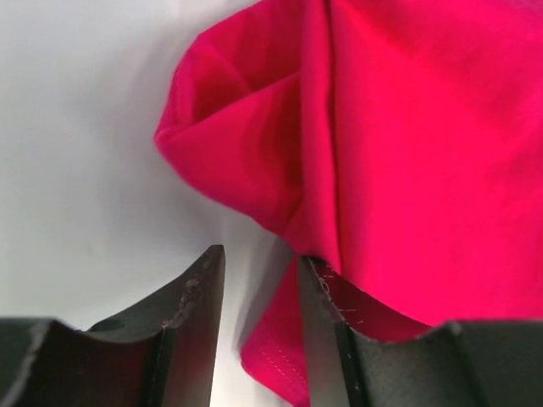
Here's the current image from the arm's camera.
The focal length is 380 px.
(1) Compared with point x=514, y=197, is point x=433, y=63 closer to the camera?
Solution: yes
(2) Compared with point x=18, y=168, is point x=454, y=306 closer to the camera?
Solution: no
(3) is the camera less than 50 mm away from point x=150, y=137
Solution: no
(4) camera to point x=337, y=27 distance pls
Answer in mm.
Solution: 117
(5) Is point x=379, y=109 out past 88 mm from the camera?
Solution: yes
(6) Measure the straight-line distance from point x=150, y=137 to point x=337, y=27. Answer in mm.
Solution: 71
(7) Taking depth into account, what's the distance between point x=514, y=197 and point x=454, y=306, in mm?
Solution: 52
